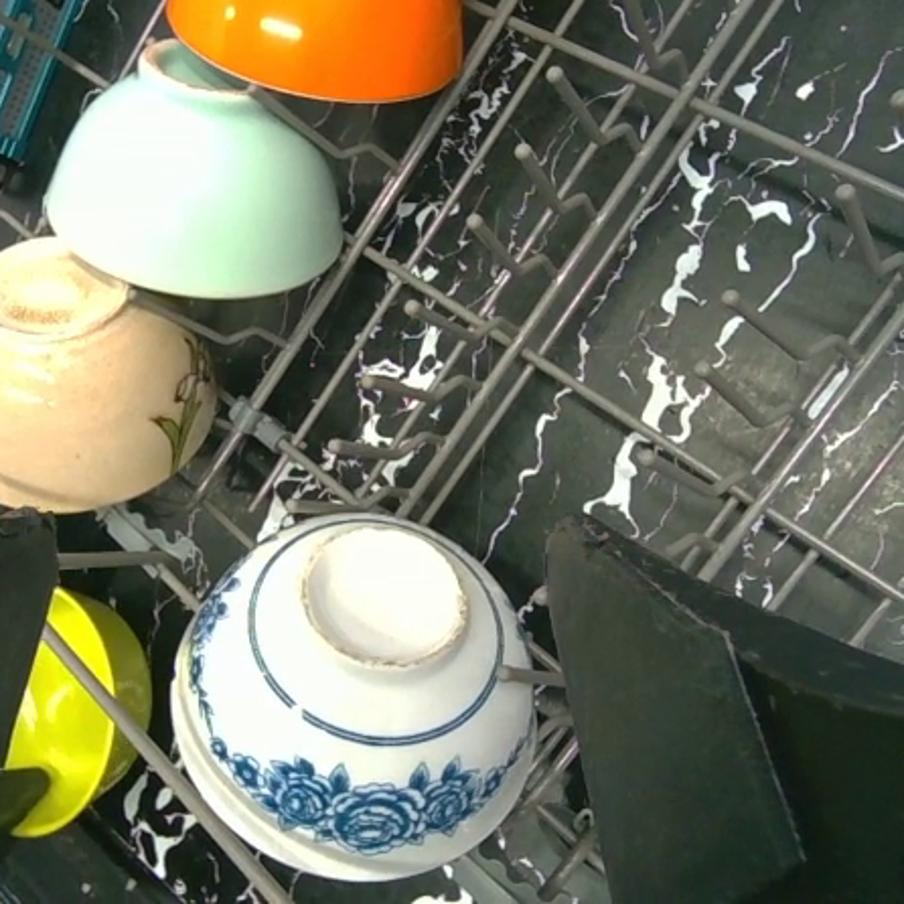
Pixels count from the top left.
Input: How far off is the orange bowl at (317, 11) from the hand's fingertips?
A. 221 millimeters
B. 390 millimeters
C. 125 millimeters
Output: A
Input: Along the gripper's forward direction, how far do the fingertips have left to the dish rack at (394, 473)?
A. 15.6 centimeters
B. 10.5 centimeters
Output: A
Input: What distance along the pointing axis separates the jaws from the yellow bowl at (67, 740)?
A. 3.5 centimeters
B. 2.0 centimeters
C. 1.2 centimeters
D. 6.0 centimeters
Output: D
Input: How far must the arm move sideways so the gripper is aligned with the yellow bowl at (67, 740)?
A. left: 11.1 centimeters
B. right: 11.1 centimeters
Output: A
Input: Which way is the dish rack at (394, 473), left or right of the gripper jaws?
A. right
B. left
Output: A
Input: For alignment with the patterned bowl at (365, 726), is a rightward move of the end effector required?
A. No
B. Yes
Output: B
